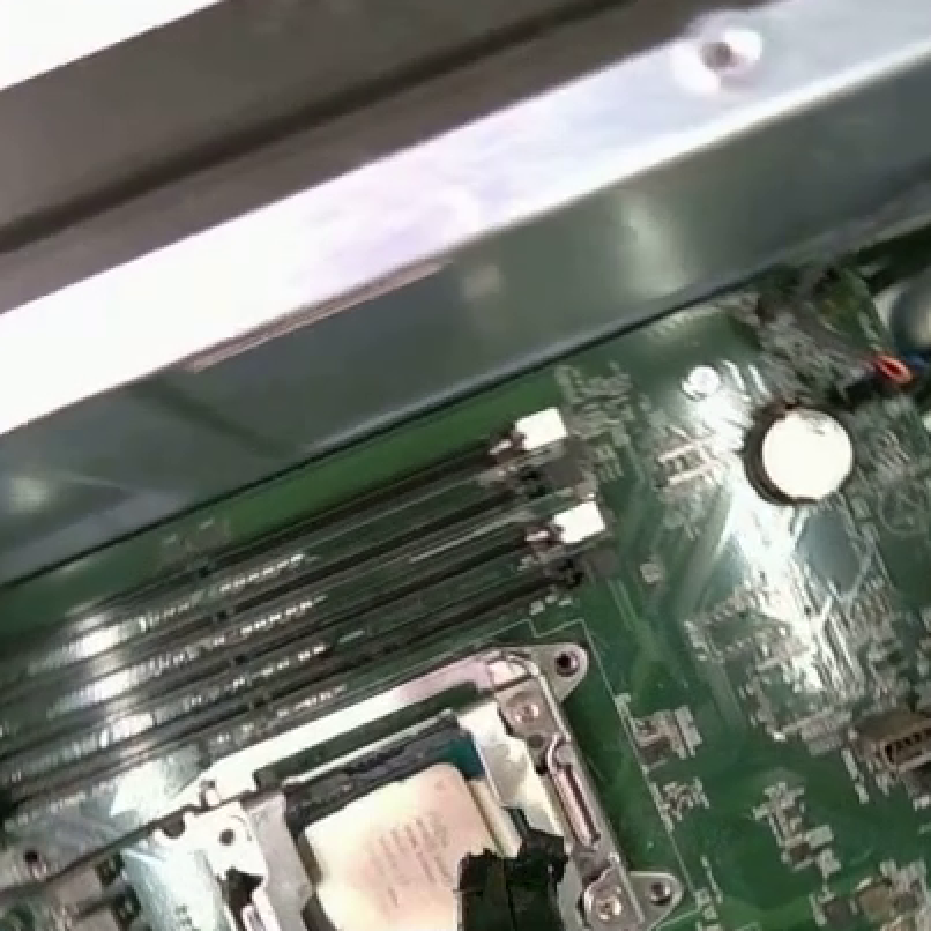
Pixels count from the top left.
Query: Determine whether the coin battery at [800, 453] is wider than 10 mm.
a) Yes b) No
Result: a)
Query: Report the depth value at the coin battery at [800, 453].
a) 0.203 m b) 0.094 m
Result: a)
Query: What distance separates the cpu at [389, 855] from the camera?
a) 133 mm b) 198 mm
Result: b)
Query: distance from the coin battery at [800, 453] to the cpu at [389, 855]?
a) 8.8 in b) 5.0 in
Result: b)
